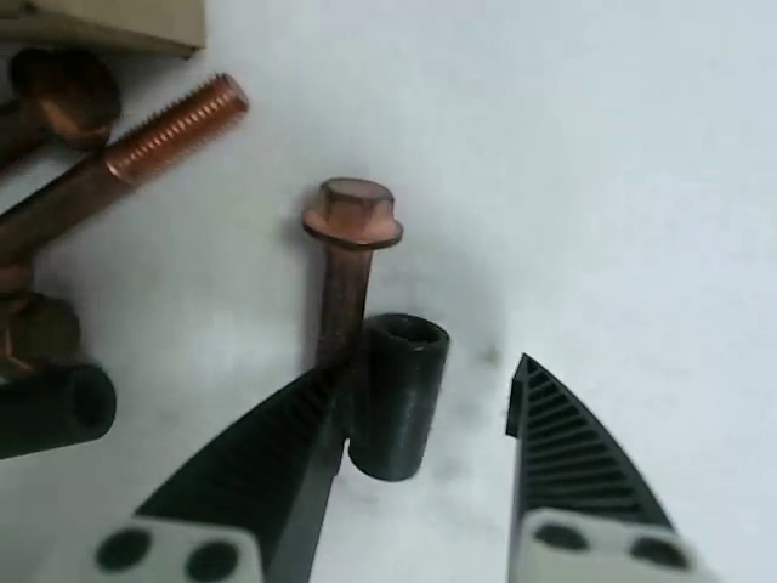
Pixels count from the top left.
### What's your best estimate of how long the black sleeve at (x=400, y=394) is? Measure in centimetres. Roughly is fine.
4

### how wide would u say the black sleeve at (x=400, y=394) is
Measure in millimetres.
19

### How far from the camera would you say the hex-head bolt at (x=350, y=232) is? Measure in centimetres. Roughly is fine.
12

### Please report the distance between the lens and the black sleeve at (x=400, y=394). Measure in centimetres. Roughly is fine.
13

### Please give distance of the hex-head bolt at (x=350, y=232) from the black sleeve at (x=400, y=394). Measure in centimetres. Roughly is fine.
4

